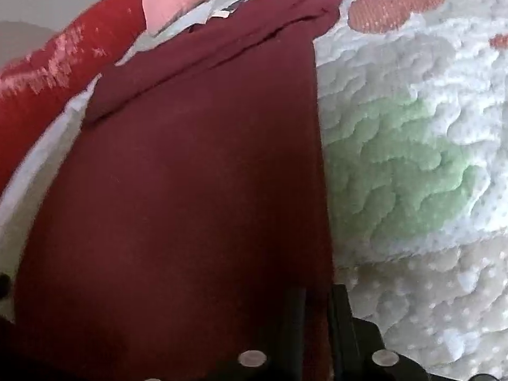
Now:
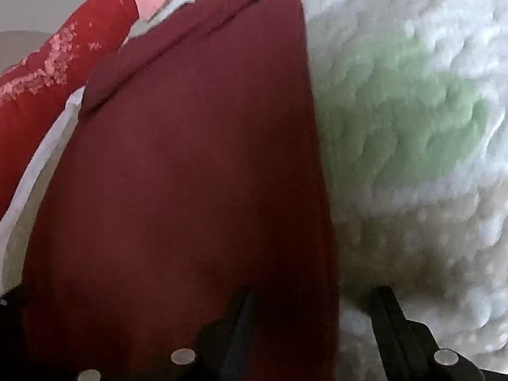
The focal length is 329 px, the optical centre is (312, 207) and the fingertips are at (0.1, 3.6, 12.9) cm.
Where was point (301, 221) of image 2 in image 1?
[306, 262]
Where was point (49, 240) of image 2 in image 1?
[46, 241]
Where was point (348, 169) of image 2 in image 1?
[350, 219]
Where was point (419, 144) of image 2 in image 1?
[413, 203]
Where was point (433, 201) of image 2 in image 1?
[422, 253]
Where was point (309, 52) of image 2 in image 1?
[319, 99]
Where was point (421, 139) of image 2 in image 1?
[416, 199]
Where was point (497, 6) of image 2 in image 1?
[494, 74]
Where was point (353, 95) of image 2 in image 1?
[359, 151]
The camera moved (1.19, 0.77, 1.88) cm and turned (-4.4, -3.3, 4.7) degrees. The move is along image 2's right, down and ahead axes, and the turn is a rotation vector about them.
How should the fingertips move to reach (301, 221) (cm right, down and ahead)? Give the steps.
Match in image 1: (306, 262)
Lens distortion: small
Corrected for the turn = (306, 262) rotated by (4.4, 3.3, -4.7) degrees = (328, 236)
Shift in x = 328 - 301 = 27 px
Pixels from centre = 328 - 312 = 16 px
Depth = (focal length × move right - pixels from centre × move ahead) / shift = (329 × 1.19 - 16 × 1.88) / 27 = (391.51 - 30.08) / 27 = 361.43 / 27 = 13.4 cm
Right of the camera = (x - centre x) × depth / focal length = (301 - 312) × 13.4 / 329 = -0.4 cm
Down from the camera = (y - centre y) × depth / focal length = (221 - 207) × 13.4 / 329 = 0.6 cm
Offset = (right, down, depth) - fingertips = (-0.4, 0.6, 13.4) - (0.1, 3.6, 12.9) = (-0.5, -3.0, 0.5) cm
Would the fingertips close on that exact spot? no
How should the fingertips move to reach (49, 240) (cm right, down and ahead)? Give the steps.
Match in image 1: (46, 241)
Lens distortion: too large to triangulate
Depth ≈ 21.3 cm
Right of the camera ≈ -22.4 cm
Down from the camera ≈ 2.9 cm
Offset = (right, down, depth) - fingertips = (-22.4, 2.9, 21.3) - (0.1, 3.6, 12.9) = (-22.5, -0.7, 8.4) cm
Would the fingertips close on that exact spot? no
